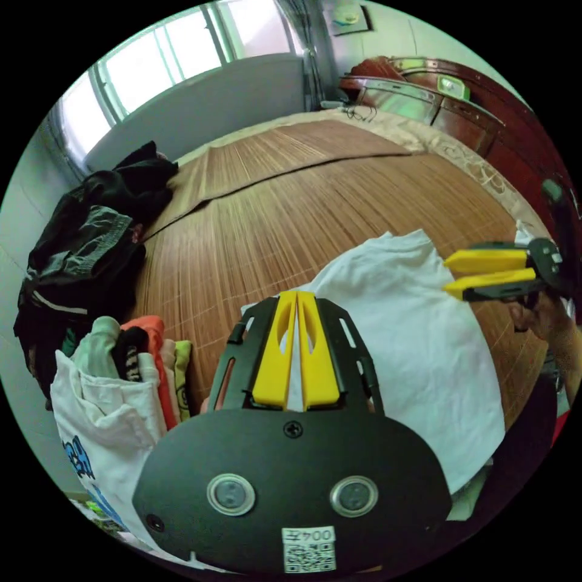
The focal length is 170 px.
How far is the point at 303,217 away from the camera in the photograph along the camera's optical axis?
33.8 centimetres

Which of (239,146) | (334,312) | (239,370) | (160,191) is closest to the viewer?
(239,370)

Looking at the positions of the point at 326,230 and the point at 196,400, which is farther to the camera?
the point at 326,230

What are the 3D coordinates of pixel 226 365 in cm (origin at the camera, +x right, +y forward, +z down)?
(-3.1, 7.2, 3.2)

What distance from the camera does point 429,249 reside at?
9.73 inches

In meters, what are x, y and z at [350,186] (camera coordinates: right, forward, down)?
(0.145, 0.373, -0.283)

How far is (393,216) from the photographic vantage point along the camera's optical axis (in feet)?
1.022

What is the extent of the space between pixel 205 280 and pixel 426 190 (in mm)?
626

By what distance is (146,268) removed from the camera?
1.158 ft

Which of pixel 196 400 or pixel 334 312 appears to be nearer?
pixel 334 312

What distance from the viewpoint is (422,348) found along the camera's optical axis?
18.6 cm

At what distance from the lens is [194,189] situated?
1.598ft

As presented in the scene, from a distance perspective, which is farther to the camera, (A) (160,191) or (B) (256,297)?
(A) (160,191)

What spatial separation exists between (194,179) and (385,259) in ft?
2.527

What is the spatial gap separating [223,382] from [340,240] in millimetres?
297

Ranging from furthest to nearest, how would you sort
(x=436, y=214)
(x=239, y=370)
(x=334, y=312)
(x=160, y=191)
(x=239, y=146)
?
(x=239, y=146) → (x=160, y=191) → (x=436, y=214) → (x=334, y=312) → (x=239, y=370)

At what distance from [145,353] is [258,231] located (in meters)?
0.296

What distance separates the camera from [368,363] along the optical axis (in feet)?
0.243

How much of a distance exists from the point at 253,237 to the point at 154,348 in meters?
0.266

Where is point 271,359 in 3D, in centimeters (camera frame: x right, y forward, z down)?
(-1.0, 7.5, 2.9)

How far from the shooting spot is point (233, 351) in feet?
0.253

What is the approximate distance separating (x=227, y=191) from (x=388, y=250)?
18.26 inches

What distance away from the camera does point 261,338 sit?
3.33 inches
